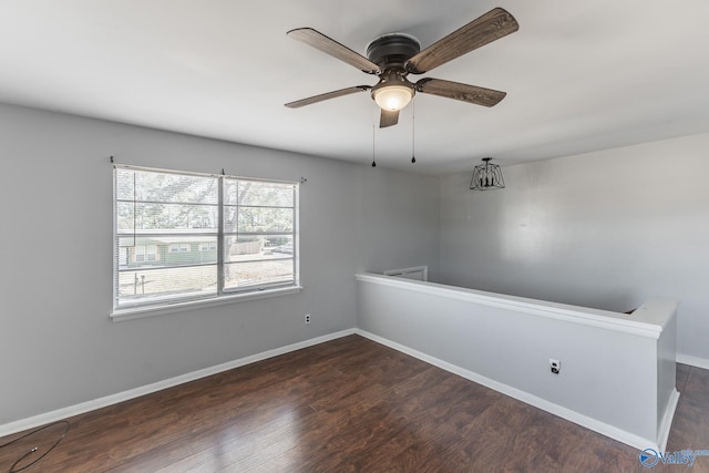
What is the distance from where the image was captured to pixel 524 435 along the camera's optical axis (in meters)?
2.22

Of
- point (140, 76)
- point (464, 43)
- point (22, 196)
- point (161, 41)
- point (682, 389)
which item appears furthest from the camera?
point (682, 389)

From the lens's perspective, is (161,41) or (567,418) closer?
(161,41)

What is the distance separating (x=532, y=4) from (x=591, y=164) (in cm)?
336

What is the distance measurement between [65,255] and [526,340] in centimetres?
387

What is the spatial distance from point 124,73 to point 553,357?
3638mm

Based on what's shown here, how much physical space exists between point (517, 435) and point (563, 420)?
1.57ft

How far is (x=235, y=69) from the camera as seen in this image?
1799mm

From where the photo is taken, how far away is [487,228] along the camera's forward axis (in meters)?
4.87

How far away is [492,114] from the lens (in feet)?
8.37

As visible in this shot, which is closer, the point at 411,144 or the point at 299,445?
the point at 299,445

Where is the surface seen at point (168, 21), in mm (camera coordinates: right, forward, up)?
(-837, 1387, 970)

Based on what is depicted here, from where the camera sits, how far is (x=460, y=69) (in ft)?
5.91

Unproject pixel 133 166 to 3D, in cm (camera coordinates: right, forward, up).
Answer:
(-195, 272, 62)

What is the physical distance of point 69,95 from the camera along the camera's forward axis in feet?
6.99

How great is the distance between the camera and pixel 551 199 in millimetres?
4172

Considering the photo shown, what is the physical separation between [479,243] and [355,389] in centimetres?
321

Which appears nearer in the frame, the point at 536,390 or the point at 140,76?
the point at 140,76

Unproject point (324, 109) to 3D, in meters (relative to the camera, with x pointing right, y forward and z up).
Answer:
(-0.24, 2.39, 0.99)

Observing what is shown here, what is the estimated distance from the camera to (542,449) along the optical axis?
209cm

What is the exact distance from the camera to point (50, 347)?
2.41 metres

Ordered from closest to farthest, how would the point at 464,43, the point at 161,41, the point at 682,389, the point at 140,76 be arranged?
the point at 464,43
the point at 161,41
the point at 140,76
the point at 682,389

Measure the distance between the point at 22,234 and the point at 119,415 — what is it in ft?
5.23
